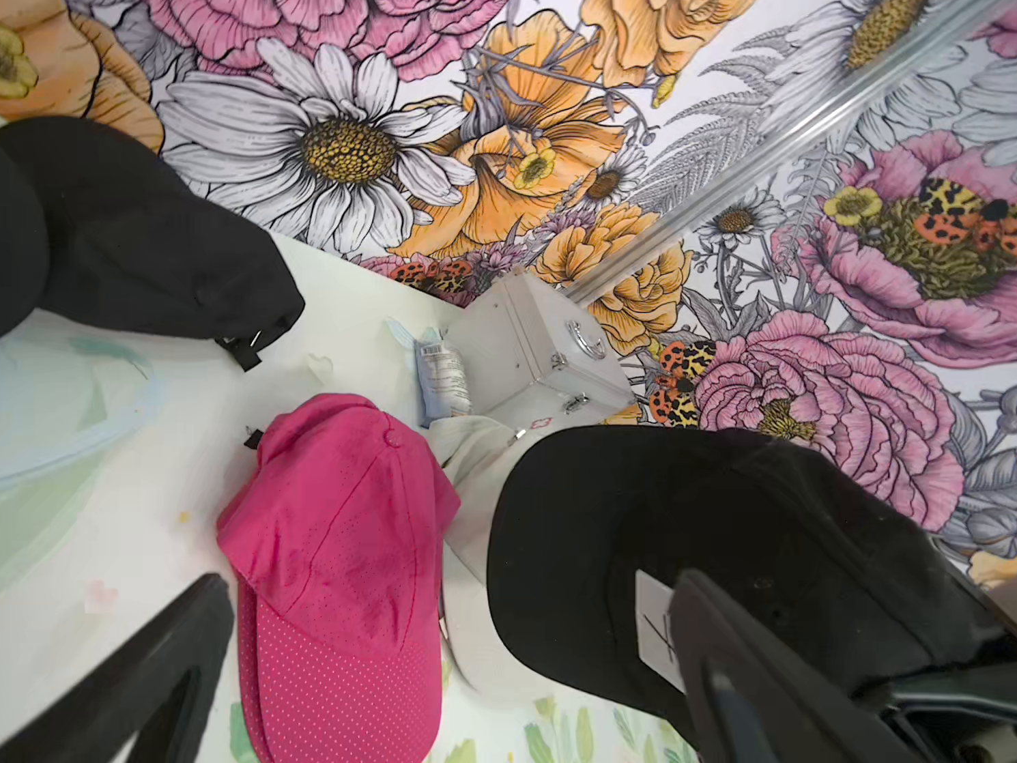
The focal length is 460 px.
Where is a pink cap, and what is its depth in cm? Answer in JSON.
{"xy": [345, 508], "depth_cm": 35.1}
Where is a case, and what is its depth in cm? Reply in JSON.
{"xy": [545, 375], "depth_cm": 57.7}
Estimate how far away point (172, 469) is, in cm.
32.7
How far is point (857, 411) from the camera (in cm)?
65.4
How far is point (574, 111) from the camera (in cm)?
57.4
